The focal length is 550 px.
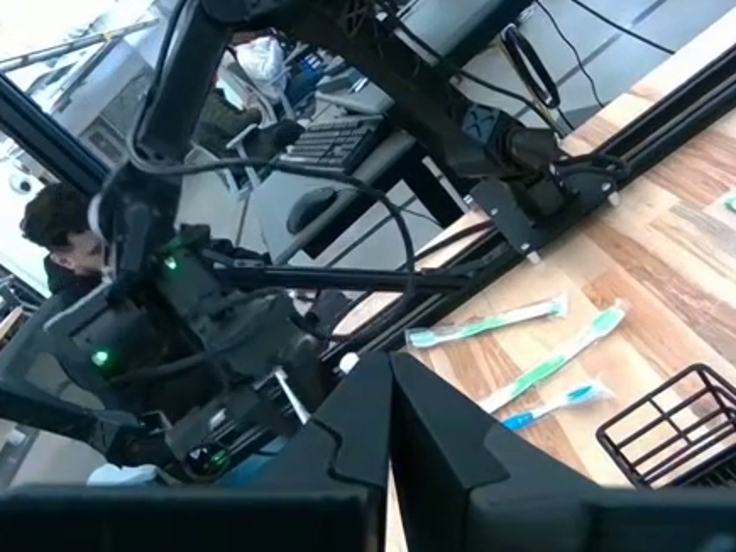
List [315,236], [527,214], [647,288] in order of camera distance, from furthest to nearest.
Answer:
[315,236] > [527,214] > [647,288]

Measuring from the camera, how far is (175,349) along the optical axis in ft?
1.412

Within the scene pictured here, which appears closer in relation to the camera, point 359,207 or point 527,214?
point 527,214

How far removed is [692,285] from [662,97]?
28.8 cm

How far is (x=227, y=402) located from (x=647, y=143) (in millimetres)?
536

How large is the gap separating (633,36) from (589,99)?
462 millimetres

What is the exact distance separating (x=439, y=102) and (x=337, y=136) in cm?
68.2

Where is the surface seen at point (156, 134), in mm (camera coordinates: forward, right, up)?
(415, -163, 109)

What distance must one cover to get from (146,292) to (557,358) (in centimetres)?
37.4

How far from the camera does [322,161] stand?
3.836ft

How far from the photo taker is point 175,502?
34 mm

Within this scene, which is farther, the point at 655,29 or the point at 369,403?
the point at 655,29

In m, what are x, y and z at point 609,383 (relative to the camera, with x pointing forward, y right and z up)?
(0.477, 0.204, -0.091)

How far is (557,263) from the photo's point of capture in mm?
623

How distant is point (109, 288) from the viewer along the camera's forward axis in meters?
0.410

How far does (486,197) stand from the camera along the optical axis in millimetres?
744

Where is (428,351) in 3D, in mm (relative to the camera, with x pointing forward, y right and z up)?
(664, 72, -90)

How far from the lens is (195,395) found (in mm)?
425

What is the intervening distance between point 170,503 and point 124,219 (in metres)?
0.401

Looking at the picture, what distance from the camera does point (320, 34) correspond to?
0.487m

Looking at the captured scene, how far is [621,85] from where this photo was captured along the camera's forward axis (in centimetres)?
242.3

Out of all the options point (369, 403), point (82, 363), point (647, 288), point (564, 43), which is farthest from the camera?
point (564, 43)
